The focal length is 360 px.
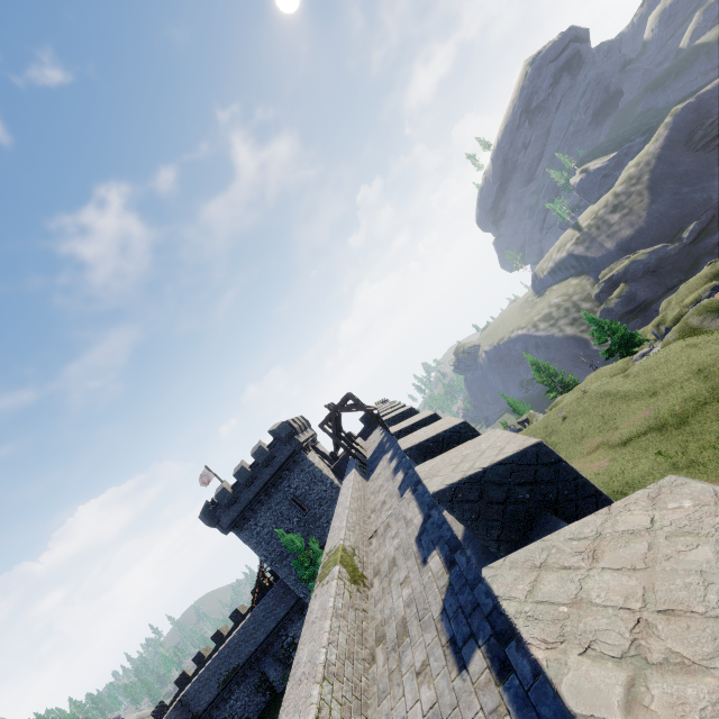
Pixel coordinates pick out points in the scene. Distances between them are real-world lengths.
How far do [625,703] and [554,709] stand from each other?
3251mm

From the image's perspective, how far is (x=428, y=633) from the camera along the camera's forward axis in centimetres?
575

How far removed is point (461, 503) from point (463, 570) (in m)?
3.26

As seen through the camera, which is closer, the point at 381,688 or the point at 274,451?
the point at 381,688

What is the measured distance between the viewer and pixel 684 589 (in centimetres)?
142

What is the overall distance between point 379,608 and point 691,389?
86.6 ft

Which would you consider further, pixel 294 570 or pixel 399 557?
pixel 294 570

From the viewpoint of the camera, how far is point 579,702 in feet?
3.93

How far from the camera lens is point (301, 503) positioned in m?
34.0

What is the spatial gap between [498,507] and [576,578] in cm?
215

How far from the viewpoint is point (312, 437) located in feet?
136

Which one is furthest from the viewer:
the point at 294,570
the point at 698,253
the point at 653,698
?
the point at 698,253

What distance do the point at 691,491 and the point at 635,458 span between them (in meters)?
26.9

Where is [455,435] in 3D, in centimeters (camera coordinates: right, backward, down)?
(182, -680, 143)

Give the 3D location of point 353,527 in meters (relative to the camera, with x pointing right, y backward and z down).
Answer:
(-0.21, -12.06, 5.64)

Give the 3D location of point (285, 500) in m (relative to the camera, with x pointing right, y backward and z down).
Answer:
(-6.99, -34.16, 13.40)

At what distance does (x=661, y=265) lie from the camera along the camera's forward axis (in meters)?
73.2

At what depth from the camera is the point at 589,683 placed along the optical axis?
1.24 meters

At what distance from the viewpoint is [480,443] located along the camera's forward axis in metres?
4.77

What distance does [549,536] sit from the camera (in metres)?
2.14

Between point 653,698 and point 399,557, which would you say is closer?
point 653,698

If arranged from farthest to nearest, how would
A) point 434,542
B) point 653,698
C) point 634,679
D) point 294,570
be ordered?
point 294,570, point 434,542, point 634,679, point 653,698

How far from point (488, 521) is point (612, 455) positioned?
27.0 metres
